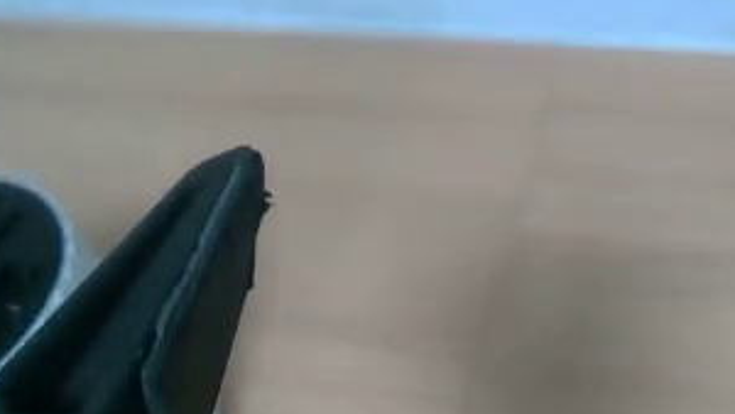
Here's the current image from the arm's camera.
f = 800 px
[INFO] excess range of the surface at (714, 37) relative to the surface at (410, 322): 4 inches.
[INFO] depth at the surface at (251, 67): 31 inches.
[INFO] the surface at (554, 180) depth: 24 inches.
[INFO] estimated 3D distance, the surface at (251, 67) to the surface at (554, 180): 13 inches.
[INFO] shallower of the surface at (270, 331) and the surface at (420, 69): The surface at (270, 331).
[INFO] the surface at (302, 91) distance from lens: 30 inches.
